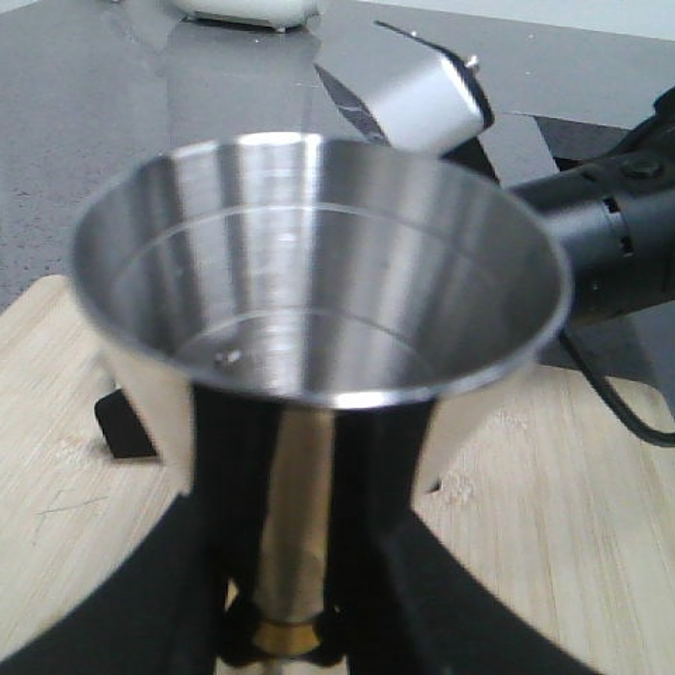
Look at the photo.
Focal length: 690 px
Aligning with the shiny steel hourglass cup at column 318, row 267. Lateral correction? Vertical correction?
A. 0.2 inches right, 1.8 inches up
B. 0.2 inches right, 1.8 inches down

A

